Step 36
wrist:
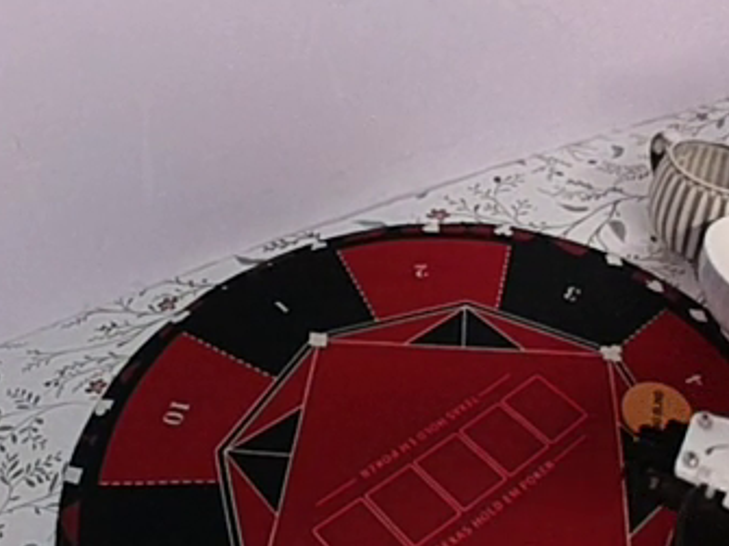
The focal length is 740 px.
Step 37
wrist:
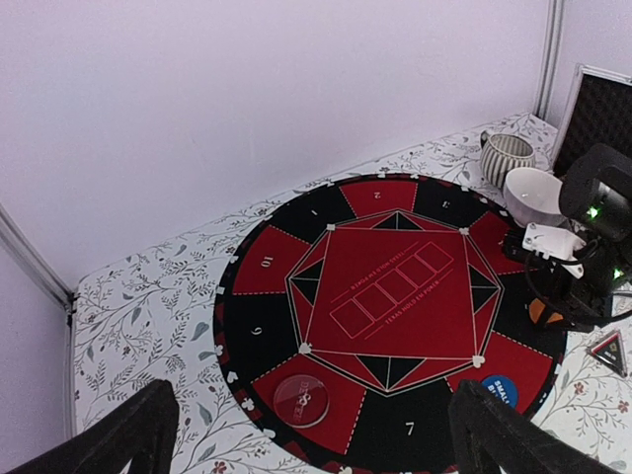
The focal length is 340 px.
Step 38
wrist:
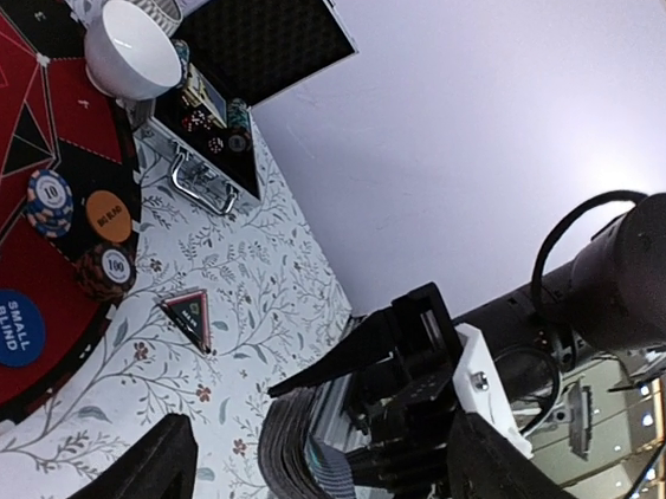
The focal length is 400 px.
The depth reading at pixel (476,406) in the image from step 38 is 0.108 m.
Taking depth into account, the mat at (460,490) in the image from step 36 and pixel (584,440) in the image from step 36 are 0.088 m apart.
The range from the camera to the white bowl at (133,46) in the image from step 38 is 0.366 m.
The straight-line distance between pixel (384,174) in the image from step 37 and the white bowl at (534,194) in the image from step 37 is 0.269 m.
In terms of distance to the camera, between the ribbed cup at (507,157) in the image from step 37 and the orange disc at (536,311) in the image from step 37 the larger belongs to the ribbed cup.
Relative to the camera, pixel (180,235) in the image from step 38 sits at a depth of 0.396 m.
